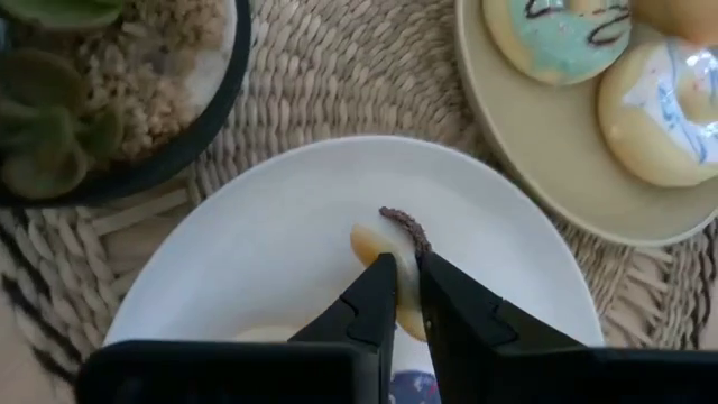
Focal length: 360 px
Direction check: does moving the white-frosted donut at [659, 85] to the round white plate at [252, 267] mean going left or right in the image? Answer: left
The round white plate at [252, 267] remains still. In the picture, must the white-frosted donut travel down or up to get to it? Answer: down
